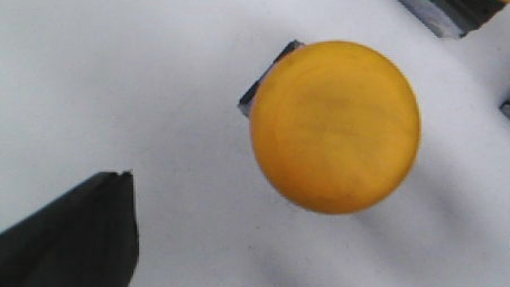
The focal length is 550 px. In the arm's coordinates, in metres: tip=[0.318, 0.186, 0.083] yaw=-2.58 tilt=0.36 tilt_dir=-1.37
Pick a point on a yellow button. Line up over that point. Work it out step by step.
Yellow button: at (333, 112)
Where the gripper would land: (320, 231)
Offset right in the picture ~ 0.002 m
Offset up in the picture ~ 0.026 m
Picture right, in the arm's axes = (cos(yaw), sin(yaw)) = (cos(-2.58), sin(-2.58)) = (-0.846, -0.533)
Picture up, in the arm's axes = (-sin(yaw), cos(yaw)) = (0.533, -0.846)
Move = offset right * picture right + offset up * picture up = 0.002 * (-0.846, -0.533) + 0.026 * (0.533, -0.846) = (0.012, -0.023) m
Target = tip + move = (0.318, 0.186) + (0.012, -0.023) = (0.330, 0.163) m
Distance to move = sqrt(0.012**2 + (-0.023)**2) = 0.026 m
Lined up before the move (within 0.02 m)? 0.026 >= 0.02, so no
